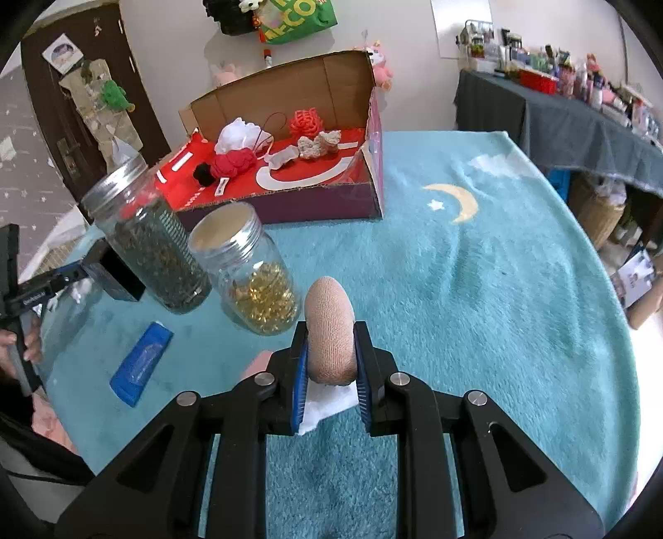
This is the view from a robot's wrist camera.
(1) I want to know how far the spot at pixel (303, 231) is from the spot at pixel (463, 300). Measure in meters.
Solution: Approx. 0.147m
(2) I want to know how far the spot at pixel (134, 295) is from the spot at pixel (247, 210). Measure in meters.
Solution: Approx. 0.195m
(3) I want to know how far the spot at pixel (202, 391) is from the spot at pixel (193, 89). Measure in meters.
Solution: Approx. 1.657m
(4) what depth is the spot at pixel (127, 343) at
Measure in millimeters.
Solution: Approx. 178mm
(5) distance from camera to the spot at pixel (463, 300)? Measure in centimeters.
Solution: Approx. 14.6cm
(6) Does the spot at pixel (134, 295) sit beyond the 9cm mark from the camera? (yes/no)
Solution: Yes
